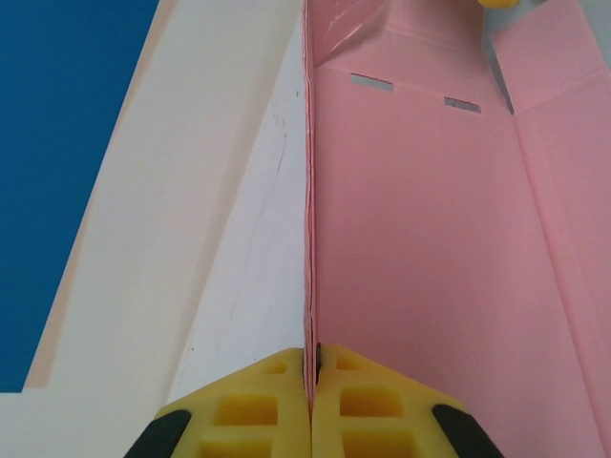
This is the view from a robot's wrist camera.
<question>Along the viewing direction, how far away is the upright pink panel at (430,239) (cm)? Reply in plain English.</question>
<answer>The upright pink panel at (430,239) sits about 15.2 cm away.</answer>
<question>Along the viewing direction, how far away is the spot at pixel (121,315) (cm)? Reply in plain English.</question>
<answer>The spot at pixel (121,315) sits about 35.9 cm away.</answer>
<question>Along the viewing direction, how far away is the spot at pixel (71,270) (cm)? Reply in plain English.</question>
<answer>The spot at pixel (71,270) sits about 33.0 cm away.</answer>
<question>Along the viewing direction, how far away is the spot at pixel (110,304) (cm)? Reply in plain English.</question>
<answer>The spot at pixel (110,304) sits about 35.2 cm away.</answer>
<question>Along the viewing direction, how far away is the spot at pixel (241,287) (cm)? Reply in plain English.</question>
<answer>The spot at pixel (241,287) sits about 33.4 cm away.</answer>
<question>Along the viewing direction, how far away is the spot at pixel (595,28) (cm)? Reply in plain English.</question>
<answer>The spot at pixel (595,28) sits about 16.0 cm away.</answer>
